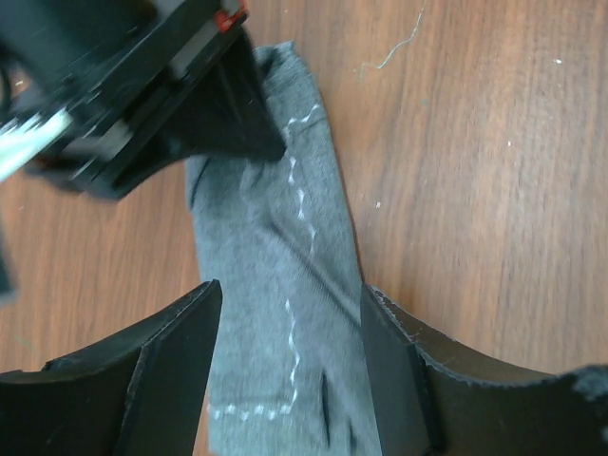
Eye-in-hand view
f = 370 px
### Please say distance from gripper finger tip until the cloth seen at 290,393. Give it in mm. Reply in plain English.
About 113 mm straight-line.

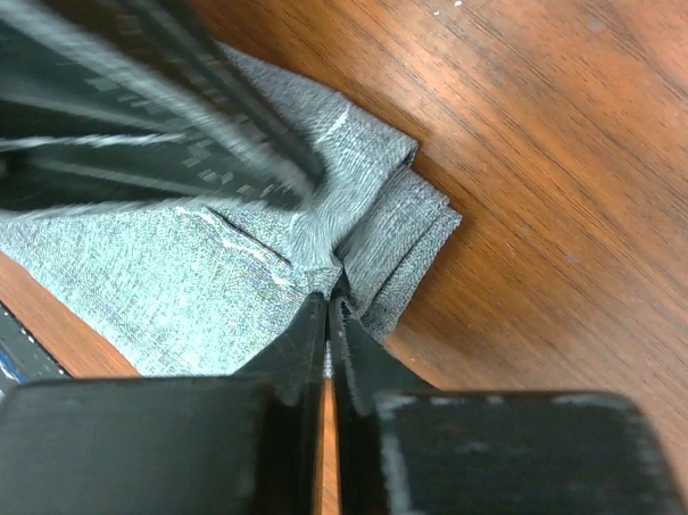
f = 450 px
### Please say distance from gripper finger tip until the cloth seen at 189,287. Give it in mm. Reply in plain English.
About 67 mm straight-line.

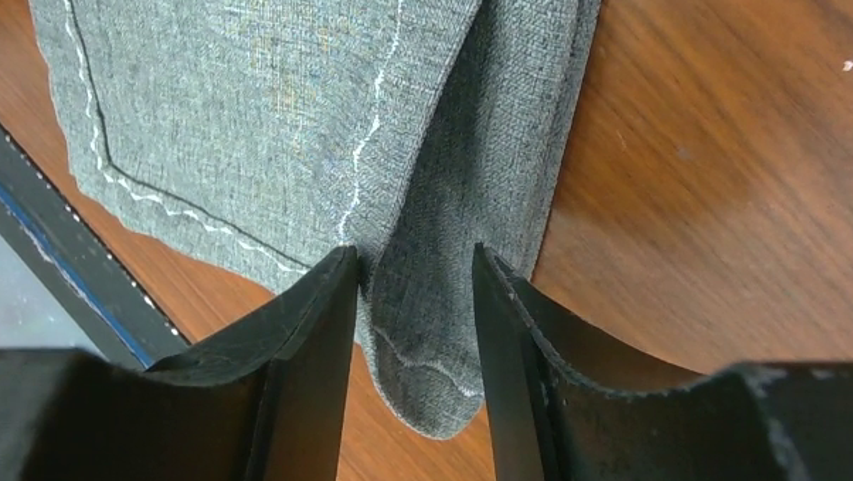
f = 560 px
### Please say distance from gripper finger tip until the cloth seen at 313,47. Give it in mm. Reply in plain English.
About 73 mm straight-line.

